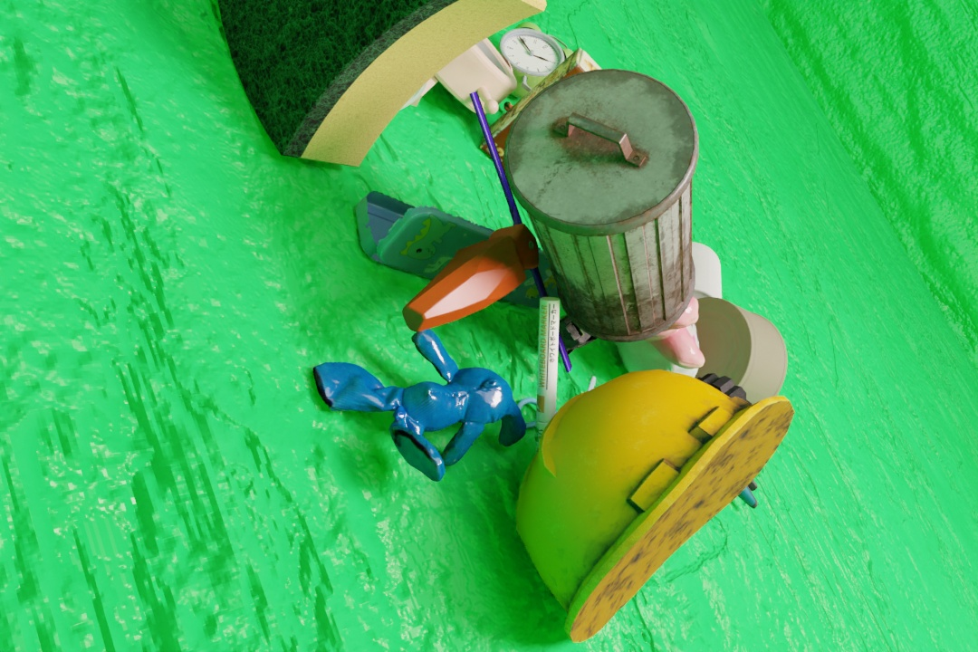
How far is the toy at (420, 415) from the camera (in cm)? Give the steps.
Edge pixels: (314, 368), (526, 429)
Real size parallel to the image plane ≈ 15.9 cm
Size in the image = √((526 − 314)² + (429 − 368)²) = 221 px
Focal length ≈ 830 px
Distance = focal length × real size ÷ size in the image = 830 × 15.9 ÷ 221 = 59.7 cm
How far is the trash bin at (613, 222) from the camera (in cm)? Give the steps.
Edge pixels: (605, 69), (605, 340)
Real size parallel to the image plane ≈ 20.6 cm
Size in the image = 340 − 69 = 271 px
Distance = focal length × real size ÷ size in the image = 830 × 20.6 ÷ 271 = 63.1 cm
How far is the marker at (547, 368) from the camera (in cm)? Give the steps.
Edge pixels: (546, 296), (541, 439)
Real size parallel to the image plane ≈ 11.5 cm
Size in the image = √((546 − 541)² + (439 − 296)²) = 143 px
Distance = focal length × real size ÷ size in the image = 830 × 11.5 ÷ 143 = 66.7 cm
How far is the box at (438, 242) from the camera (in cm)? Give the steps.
Edge pixels: (356, 224), (533, 279)
Real size parallel to the image plane ≈ 16.1 cm
Size in the image = √((533 − 356)² + (279 − 224)²) = 185 px
Distance = focal length × real size ÷ size in the image = 830 × 16.1 ÷ 185 = 72.2 cm
